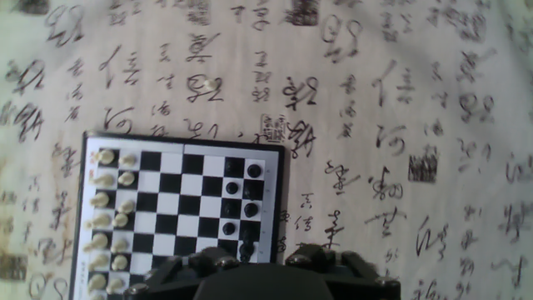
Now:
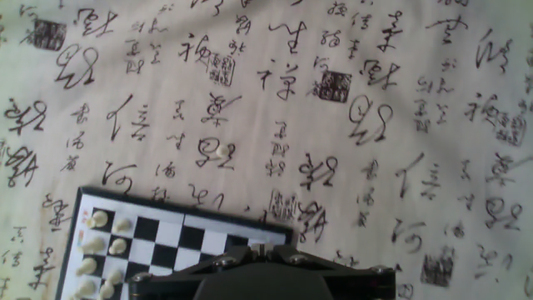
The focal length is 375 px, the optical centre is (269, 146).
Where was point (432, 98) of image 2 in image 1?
[396, 10]
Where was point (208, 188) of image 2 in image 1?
[202, 121]
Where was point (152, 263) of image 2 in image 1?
[160, 191]
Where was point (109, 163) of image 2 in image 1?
[108, 109]
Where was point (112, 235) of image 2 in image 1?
[119, 170]
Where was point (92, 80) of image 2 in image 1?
[82, 36]
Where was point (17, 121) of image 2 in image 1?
[19, 82]
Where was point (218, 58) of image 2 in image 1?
[194, 1]
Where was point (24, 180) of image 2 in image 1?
[33, 134]
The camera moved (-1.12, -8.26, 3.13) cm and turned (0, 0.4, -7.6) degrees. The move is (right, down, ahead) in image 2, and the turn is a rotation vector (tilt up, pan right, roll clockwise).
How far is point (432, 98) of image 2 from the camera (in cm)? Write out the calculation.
Same point in image 1: (396, 10)
Lens distortion: small
Corrected for the turn = (396, 10) rotated by (0, -0.4, 7.6) degrees = (410, 28)
Parallax in y = 28 − 98 = -70 px
Pixels from centre = 28 − 146 = -118 px
Depth = (focal length × move down − pixels from centre × move ahead) ÷ parallax = (375 × (-8.26) − (-118) × 3.13) ÷ (-70) = (-3097.5 − (-369.34)) ÷ (-70) = -2728.16 ÷ (-70) = 39.0 cm
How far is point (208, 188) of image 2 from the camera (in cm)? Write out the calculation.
Same point in image 1: (202, 121)
Lens distortion: small
Corrected for the turn = (202, 121) rotated by (0, -0.4, 7.6) degrees = (203, 112)
Parallax in y = 112 − 188 = -76 px
Pixels from centre = 112 − 146 = -34 px
Depth = (focal length × move down − pixels from centre × move ahead) ÷ parallax = (375 × (-8.26) − (-34) × 3.13) ÷ (-76) = (-3097.5 − (-106.42)) ÷ (-76) = -2991.08 ÷ (-76) = 39.4 cm
